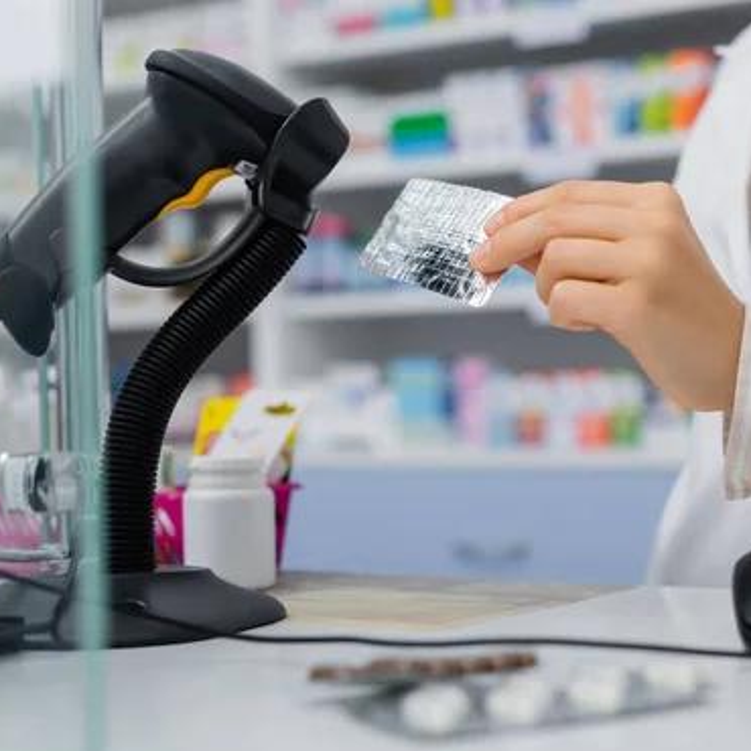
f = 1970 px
What distance separates the scanner holder from the camera? The distance between the camera and the scanner holder comes out to 96 cm.
How far would I have to move to get from the black handheld scanner at (171, 177) to the blister pack on counter at (532, 703) in a straight line? The segment joining the black handheld scanner at (171, 177) and the blister pack on counter at (532, 703) has a length of 32 cm.
What's the depth of the black handheld scanner in this frame? Measured from the camera, the black handheld scanner is 91 cm away.
Looking at this picture, how long is the blister pack on counter at (532, 703)? From one end to the other, the blister pack on counter at (532, 703) is roughly 14 cm.
